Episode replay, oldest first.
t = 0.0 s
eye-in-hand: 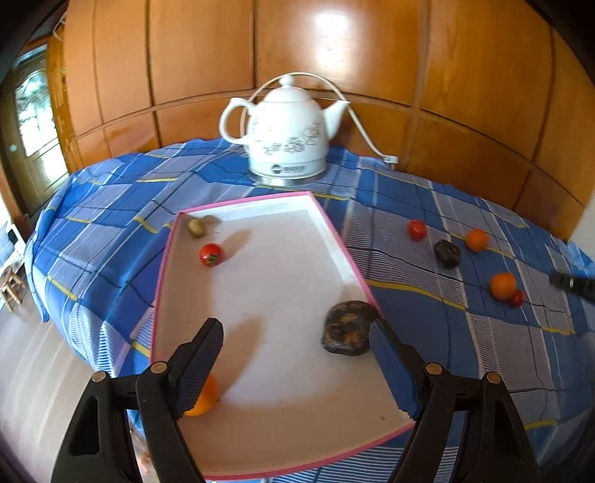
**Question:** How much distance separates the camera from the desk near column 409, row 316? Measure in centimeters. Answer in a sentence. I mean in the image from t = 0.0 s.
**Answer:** The desk near column 409, row 316 is at a depth of 20.1cm.

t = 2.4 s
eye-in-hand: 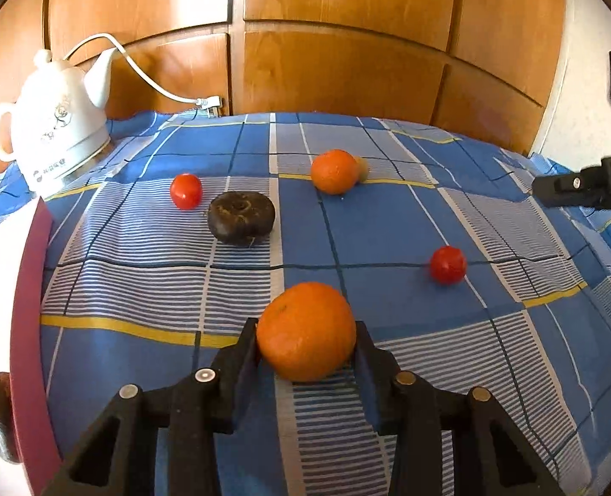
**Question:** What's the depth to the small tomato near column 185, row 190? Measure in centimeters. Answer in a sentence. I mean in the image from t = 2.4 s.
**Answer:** The picture puts the small tomato near column 185, row 190 at a depth of 17.2cm.

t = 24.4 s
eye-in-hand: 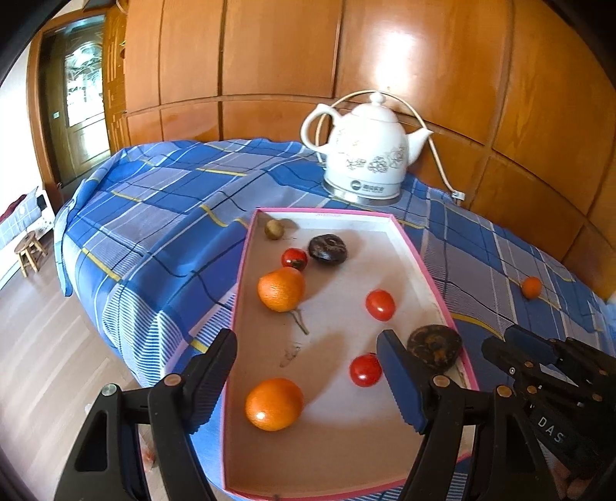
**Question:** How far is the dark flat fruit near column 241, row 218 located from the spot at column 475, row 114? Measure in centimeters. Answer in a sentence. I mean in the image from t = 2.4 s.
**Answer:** A straight line from the dark flat fruit near column 241, row 218 to the spot at column 475, row 114 would be 57.3cm long.

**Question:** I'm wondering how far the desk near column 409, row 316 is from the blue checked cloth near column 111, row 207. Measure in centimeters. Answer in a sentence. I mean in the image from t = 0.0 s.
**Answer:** From the blue checked cloth near column 111, row 207 to the desk near column 409, row 316 it is 56.2cm.

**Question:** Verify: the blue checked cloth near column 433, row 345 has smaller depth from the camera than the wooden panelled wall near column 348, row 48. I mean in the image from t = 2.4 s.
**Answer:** yep

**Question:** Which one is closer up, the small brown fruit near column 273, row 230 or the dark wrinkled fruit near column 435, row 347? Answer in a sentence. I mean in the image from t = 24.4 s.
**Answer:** Between the small brown fruit near column 273, row 230 and the dark wrinkled fruit near column 435, row 347, the one more in the foreground is the dark wrinkled fruit.

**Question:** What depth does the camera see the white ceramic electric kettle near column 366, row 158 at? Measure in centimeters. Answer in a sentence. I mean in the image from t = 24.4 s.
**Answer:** The white ceramic electric kettle near column 366, row 158 appears at a camera distance of 33.7cm.

